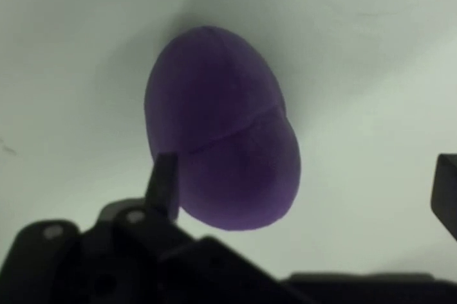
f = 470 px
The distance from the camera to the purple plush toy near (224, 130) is 18 centimetres.
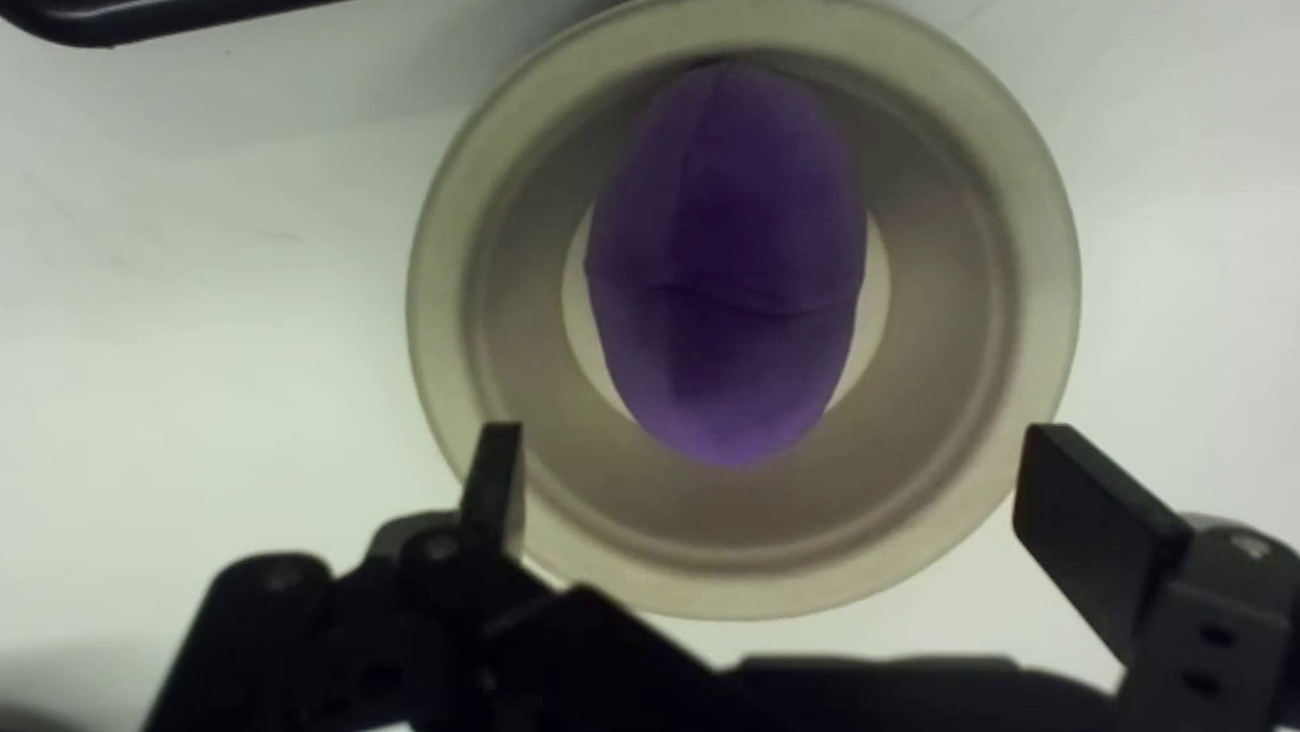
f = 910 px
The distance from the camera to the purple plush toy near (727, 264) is 18 centimetres.
